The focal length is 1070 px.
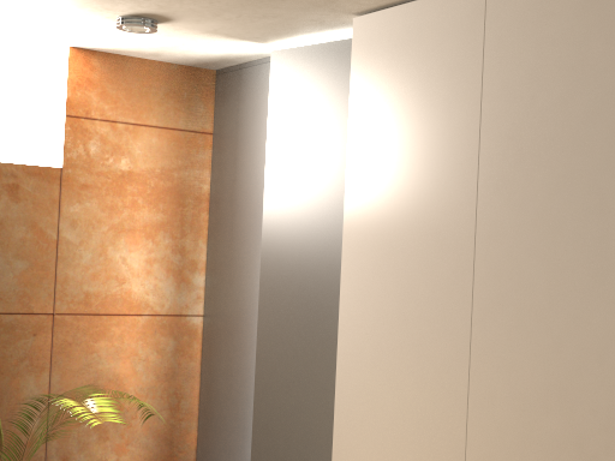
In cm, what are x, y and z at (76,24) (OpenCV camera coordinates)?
(-102, -91, 482)

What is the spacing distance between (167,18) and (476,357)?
6.70 ft

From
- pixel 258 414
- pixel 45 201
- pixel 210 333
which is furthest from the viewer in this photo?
pixel 210 333

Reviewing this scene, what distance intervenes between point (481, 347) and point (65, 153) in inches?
103

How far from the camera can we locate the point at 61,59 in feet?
17.7

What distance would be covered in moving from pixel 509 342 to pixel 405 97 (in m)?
1.06

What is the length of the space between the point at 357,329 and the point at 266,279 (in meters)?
0.89

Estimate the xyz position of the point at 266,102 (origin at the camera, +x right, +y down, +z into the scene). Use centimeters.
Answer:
(-20, -63, 528)

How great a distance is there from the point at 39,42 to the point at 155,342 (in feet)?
5.26

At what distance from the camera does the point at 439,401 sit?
3.70 metres

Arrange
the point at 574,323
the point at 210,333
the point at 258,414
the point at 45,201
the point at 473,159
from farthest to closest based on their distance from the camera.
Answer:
the point at 210,333
the point at 45,201
the point at 258,414
the point at 473,159
the point at 574,323

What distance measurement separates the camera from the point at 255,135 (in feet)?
17.6

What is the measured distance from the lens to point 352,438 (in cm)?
412

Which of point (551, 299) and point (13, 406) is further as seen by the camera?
point (13, 406)

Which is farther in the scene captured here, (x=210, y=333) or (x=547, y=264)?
(x=210, y=333)

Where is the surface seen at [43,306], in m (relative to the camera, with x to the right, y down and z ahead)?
(-1.27, 0.37, 5.26)

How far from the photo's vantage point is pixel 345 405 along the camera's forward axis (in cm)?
418

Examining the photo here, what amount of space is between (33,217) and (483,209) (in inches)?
99.9

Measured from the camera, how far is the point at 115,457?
17.9 feet

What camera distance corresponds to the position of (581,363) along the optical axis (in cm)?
314

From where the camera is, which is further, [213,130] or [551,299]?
[213,130]

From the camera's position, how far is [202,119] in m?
5.72

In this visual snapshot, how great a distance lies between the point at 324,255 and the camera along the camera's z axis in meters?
4.65
